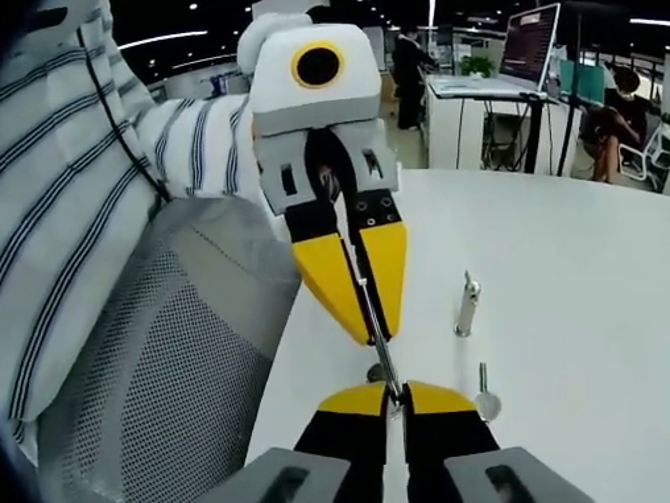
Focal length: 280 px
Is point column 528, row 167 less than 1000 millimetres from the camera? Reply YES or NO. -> YES
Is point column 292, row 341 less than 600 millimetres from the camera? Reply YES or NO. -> YES
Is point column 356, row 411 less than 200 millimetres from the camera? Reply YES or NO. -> YES
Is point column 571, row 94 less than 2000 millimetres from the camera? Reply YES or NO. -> YES
